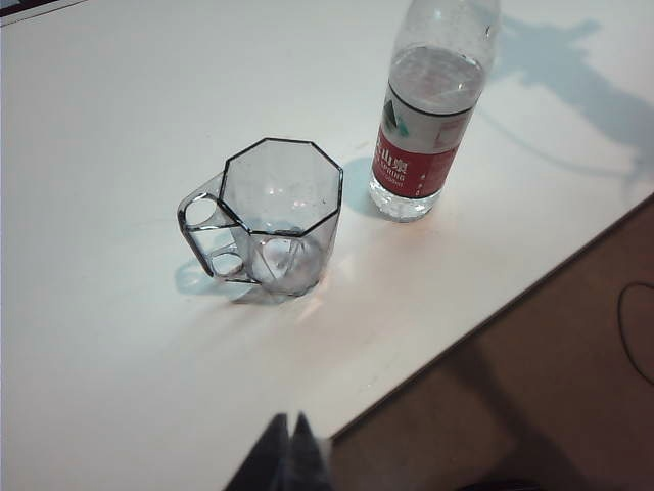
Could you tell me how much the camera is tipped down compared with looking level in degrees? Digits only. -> 59
